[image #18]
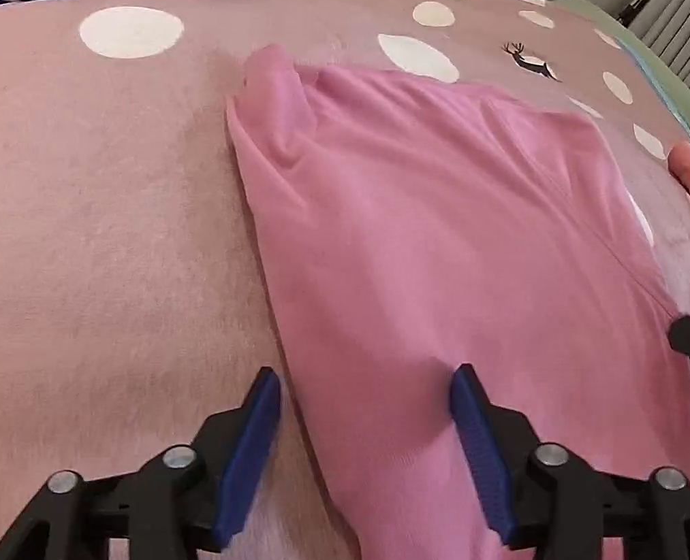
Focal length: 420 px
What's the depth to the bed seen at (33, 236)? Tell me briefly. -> Maybe 11.8 cm.
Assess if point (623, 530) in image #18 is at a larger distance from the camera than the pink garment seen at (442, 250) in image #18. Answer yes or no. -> No
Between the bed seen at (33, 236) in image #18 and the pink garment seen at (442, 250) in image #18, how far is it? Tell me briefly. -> Somewhere around 15.4 cm.
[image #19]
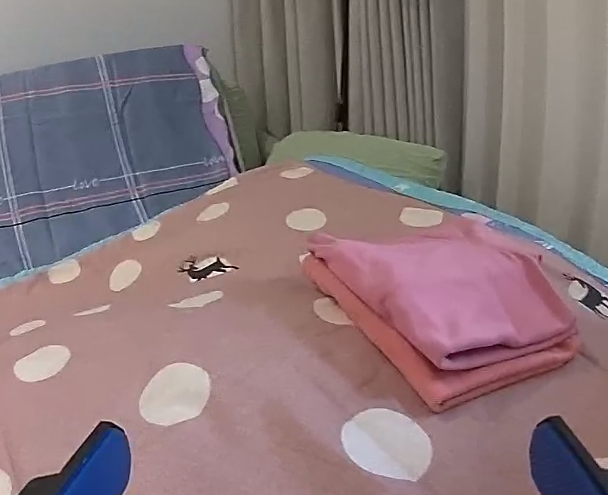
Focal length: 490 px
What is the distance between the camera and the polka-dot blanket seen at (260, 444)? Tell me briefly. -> Estimated at 33.6 cm.
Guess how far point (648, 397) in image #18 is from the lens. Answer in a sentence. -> I'd estimate 15.6 cm.
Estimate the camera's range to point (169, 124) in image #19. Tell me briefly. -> Roughly 127.0 cm from the viewpoint.
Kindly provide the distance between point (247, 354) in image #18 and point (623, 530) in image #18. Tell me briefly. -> Close to 11.3 cm.
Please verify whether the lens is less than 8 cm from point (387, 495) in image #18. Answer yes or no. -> No
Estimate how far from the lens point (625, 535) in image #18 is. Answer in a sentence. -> The camera is 5.9 cm from point (625, 535) in image #18.
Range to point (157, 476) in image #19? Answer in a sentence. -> The depth is 31.4 cm.
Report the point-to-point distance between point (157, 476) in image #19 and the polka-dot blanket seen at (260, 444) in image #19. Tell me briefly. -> Somewhere around 8.1 cm.
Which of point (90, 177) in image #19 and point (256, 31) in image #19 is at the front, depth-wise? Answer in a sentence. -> It's point (90, 177) in image #19.
